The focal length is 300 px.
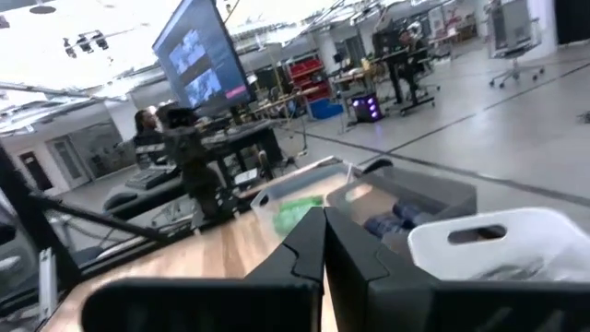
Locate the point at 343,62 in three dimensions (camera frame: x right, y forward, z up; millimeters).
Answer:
(780, 4831, 1697)

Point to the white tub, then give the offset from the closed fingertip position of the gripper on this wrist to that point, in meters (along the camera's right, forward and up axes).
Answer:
[498,242], offset (0.210, 0.212, -0.063)

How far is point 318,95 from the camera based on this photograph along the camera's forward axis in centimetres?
486.7

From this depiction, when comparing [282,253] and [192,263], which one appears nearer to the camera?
[282,253]

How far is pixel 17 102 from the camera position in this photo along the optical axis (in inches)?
135.73

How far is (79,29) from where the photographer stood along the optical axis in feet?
11.58

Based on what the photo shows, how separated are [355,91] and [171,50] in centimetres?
352.0

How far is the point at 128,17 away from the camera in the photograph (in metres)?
3.64

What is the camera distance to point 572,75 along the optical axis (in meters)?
3.57

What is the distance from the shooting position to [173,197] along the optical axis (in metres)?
1.11

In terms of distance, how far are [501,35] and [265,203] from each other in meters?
4.38

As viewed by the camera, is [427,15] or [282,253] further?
[427,15]

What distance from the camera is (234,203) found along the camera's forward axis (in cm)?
78.9

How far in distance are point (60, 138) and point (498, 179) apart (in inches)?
187.62

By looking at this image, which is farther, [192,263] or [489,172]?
[489,172]

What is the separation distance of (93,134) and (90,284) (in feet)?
13.14

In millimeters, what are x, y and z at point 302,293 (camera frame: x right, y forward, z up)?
(1, 34, -15)

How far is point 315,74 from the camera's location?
4.81 m
